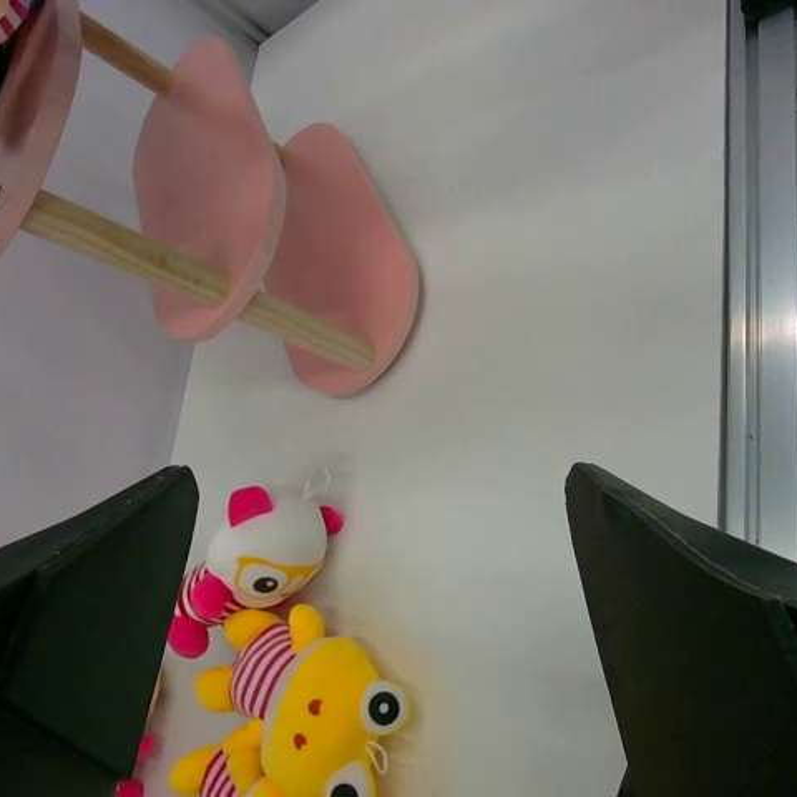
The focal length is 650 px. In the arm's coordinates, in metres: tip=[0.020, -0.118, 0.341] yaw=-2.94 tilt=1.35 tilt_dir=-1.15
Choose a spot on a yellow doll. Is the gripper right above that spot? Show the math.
Yellow doll: pixel (316, 723)
Where the gripper would land: (789, 589)
Gap right in the image: about -0.306 m
Gap up in the image: about -0.080 m
Image right, in the arm's axes = (cos(yaw), sin(yaw)) = (cos(-2.94), sin(-2.94)) = (-0.980, -0.200)
Image up, in the arm's axes = (-sin(yaw), cos(yaw)) = (0.200, -0.980)
Move = gap right * image right + gap up * image up = -0.306 * (-0.980, -0.200) + (-0.080) * (0.200, -0.980) = (0.284, 0.140) m
Target = tip + move = (0.020, -0.118) + (0.284, 0.140) = (0.304, 0.022) m
Length of the move = sqrt(0.284^2 + 0.140^2) = 0.317 m
Lined up (within 0.02 m)? 0.317 >= 0.02, so no
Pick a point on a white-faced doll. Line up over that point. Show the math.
White-faced doll: pixel (263, 557)
Where the gripper would land: (789, 589)
Gap right in the image: about -0.359 m
Gap up in the image: about 0.045 m
Image right, in the arm's axes = (cos(yaw), sin(yaw)) = (cos(-2.94), sin(-2.94)) = (-0.980, -0.200)
Image up, in the arm's axes = (-sin(yaw), cos(yaw)) = (0.200, -0.980)
Move = gap right * image right + gap up * image up = -0.359 * (-0.980, -0.200) + 0.045 * (0.200, -0.980) = (0.361, 0.028) m
Target = tip + move = (0.020, -0.118) + (0.361, 0.028) = (0.381, -0.090) m
Length of the move = sqrt(0.361^2 + 0.028^2) = 0.362 m
Lined up before the move (within 0.02 m)? 0.362 >= 0.02, so no
